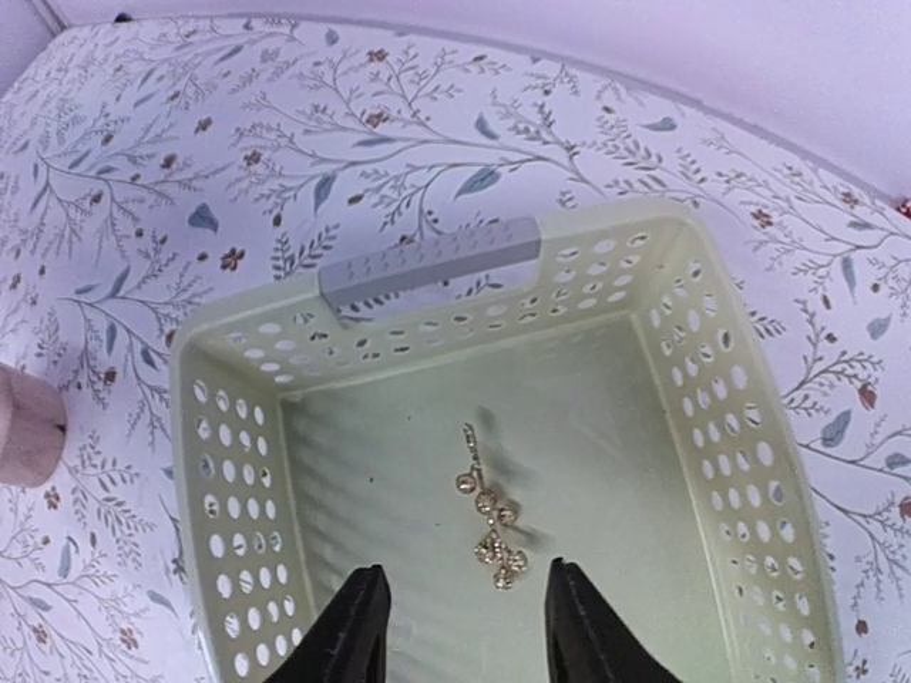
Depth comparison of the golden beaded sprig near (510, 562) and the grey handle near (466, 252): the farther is the golden beaded sprig.
